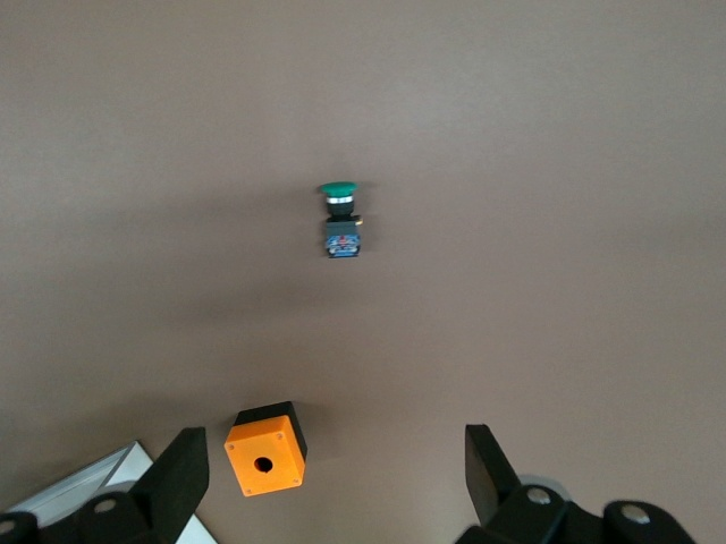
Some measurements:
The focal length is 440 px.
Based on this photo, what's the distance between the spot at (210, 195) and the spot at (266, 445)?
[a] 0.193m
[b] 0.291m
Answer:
b
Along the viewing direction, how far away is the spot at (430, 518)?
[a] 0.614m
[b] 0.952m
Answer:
a
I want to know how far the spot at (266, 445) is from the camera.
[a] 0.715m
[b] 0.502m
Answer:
b
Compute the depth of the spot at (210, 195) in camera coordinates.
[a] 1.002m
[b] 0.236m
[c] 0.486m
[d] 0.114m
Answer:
c
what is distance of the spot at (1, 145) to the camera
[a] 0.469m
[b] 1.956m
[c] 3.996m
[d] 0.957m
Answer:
a
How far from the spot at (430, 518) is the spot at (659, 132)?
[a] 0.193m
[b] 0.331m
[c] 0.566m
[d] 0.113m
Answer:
c
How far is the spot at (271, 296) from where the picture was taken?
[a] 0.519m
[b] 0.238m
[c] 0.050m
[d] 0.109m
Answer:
a
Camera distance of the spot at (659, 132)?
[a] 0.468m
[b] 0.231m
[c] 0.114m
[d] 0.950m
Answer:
a
